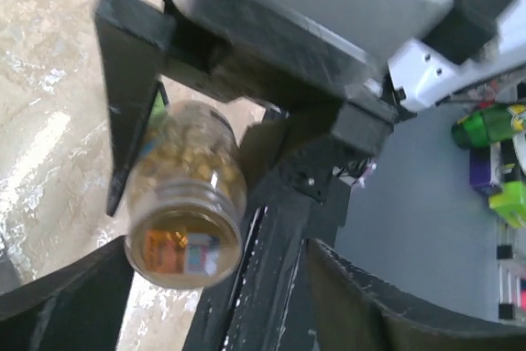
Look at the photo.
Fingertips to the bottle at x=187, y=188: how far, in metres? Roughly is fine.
0.04
